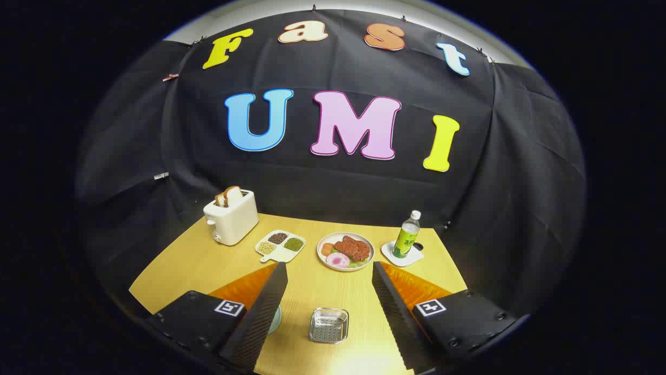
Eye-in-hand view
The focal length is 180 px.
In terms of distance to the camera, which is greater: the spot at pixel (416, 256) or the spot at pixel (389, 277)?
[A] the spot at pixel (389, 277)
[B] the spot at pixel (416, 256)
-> B
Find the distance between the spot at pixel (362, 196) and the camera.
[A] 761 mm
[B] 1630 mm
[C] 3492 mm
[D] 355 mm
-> A
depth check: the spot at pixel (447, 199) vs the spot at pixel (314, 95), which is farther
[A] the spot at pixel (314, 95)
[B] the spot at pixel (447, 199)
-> B
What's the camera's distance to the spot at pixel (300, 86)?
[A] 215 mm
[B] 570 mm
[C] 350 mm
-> B
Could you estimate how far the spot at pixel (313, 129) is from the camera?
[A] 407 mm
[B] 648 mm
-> B
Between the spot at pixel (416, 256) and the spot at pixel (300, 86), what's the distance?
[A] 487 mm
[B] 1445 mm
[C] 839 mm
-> C
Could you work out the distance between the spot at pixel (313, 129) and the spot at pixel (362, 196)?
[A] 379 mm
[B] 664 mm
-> A
